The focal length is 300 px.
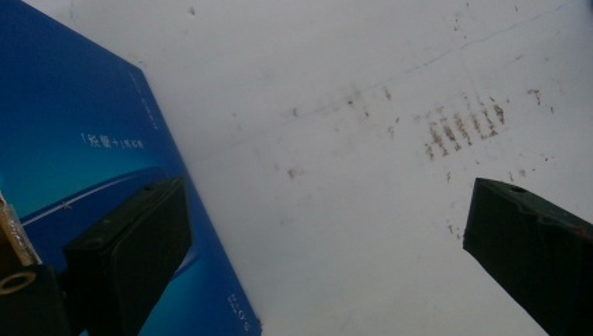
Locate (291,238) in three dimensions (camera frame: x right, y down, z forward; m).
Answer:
(-0.005, 0.060, 0.261)

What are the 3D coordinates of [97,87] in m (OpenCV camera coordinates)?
(-0.113, -0.046, 0.171)

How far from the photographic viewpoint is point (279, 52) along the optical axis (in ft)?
0.821

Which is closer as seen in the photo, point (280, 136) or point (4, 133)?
point (4, 133)

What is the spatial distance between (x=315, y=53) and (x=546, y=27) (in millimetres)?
191

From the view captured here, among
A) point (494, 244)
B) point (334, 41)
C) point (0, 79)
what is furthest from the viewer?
point (334, 41)

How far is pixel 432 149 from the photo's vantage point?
0.255m

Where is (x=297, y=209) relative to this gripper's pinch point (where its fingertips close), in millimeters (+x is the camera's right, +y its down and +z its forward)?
(-9, 27, 145)

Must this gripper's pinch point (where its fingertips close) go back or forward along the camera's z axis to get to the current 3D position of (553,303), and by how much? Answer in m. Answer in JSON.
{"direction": "back", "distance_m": 0.047}

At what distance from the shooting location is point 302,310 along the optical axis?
0.265 meters

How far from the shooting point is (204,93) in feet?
0.829

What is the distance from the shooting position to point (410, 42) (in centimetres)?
24.9

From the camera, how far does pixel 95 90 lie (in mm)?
168

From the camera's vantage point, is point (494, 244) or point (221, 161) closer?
point (494, 244)

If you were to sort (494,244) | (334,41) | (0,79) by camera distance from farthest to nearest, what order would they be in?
1. (334,41)
2. (0,79)
3. (494,244)

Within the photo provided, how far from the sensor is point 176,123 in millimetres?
254

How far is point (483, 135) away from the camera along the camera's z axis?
0.254 m

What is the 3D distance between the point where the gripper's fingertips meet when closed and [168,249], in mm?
56

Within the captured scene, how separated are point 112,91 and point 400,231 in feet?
0.783

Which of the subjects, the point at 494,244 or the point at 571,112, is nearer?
the point at 494,244

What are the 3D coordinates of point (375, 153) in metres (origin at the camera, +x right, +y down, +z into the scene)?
(0.066, -0.013, 0.255)

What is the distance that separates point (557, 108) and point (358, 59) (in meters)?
0.172

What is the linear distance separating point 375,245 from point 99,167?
210 millimetres

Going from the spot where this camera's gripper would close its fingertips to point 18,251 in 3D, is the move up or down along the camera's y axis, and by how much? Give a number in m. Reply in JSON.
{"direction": "down", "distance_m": 0.018}

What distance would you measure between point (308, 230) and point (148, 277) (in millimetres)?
195

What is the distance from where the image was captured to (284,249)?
0.261 meters
